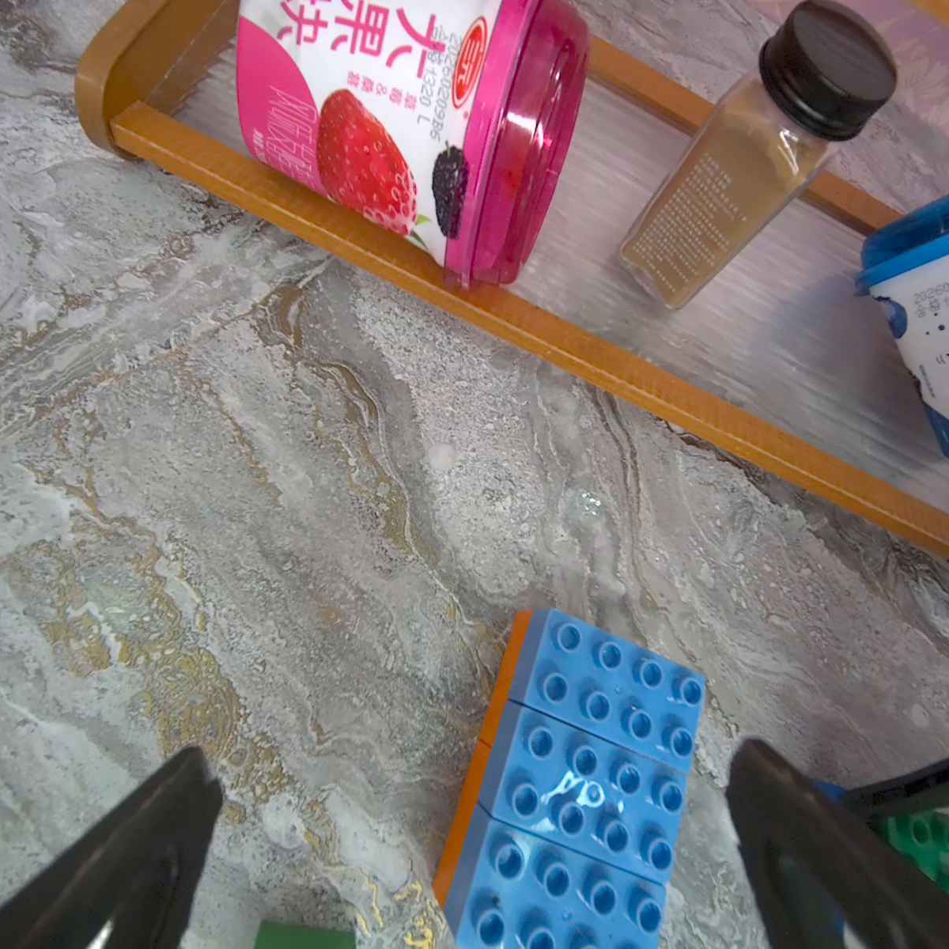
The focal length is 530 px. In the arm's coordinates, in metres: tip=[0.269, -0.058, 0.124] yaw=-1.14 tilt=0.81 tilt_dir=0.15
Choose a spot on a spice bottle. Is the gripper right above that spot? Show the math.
Spice bottle: at (746, 156)
Spot straight below the gripper: (392, 702)
Offset right in the picture ≈ 0.108 m
Offset up in the picture ≈ 0.176 m
Picture right, in the arm's axes = (cos(yaw), sin(yaw)) = (cos(-1.14), sin(-1.14)) = (0.418, -0.909)
Picture up, in the arm's axes = (-sin(yaw), cos(yaw)) = (0.909, 0.418)
Move = offset right × picture right + offset up × picture up = 0.108 × (0.418, -0.909) + 0.176 × (0.909, 0.418) = (0.205, -0.025) m
Goal = tip + move = (0.269, -0.058) + (0.205, -0.025) = (0.474, -0.083) m
Distance to move = √(0.205² + (-0.025)²) = 0.207 m
Lined up (within 0.02 m)? 0.207 ≥ 0.02, so no
